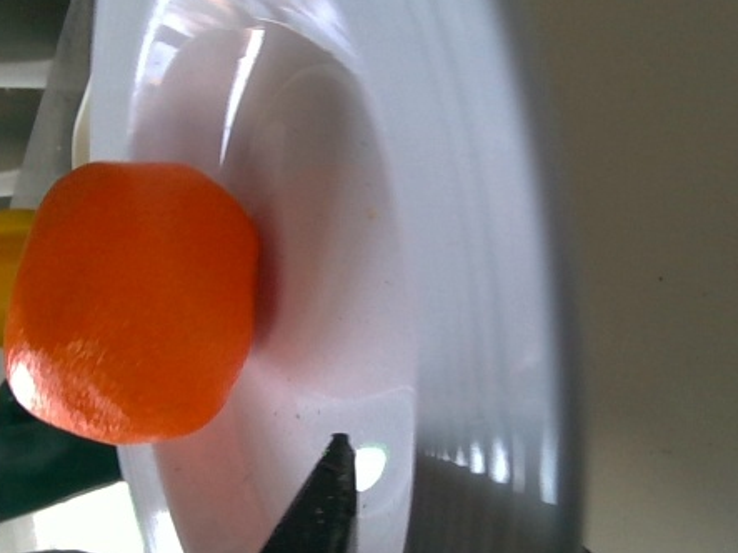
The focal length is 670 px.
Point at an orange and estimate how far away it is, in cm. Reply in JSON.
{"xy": [129, 320], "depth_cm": 13.8}
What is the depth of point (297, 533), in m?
0.075
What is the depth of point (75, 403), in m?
0.142
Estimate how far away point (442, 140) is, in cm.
8.5
